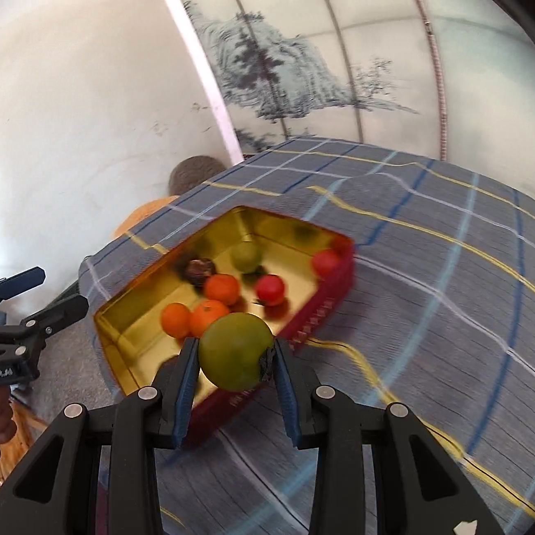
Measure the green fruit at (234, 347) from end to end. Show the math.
Physical size ≈ 3.6 cm
Edges: (219, 387), (247, 313)
Size in pixels = sqrt((247 - 219)^2 + (387 - 313)^2) = 79 px
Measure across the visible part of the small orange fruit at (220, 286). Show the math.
Physical size ≈ 3.8 cm
Edges: (205, 281), (239, 294)
Size in pixels = sqrt((239 - 205)^2 + (294 - 281)^2) = 36 px
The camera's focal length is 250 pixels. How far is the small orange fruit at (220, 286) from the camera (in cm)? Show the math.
Depth = focal length * physical size / size in pixels = 250 * 3.8 / 36 = 26.4 cm
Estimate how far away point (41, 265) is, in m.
1.335
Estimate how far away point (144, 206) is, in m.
1.087
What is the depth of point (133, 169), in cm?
145.6
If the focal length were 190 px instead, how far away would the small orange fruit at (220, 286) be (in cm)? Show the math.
Depth = focal length * physical size / size in pixels = 190 * 3.8 / 36 = 20.1 cm
